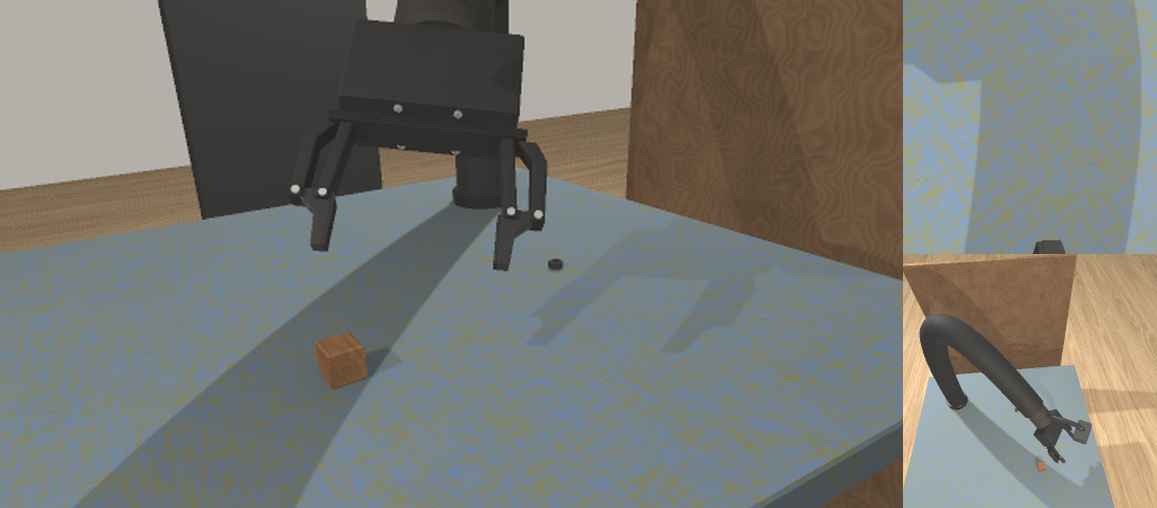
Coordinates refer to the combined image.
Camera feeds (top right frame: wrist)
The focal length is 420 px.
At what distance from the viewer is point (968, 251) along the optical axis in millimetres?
244

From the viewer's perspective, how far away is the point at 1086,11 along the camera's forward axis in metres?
0.304

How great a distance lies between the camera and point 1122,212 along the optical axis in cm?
28.9

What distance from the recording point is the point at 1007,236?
0.255 metres

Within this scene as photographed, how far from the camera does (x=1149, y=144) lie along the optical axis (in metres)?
0.307

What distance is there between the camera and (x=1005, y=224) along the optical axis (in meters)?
0.255

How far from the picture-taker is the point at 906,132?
24.0 centimetres
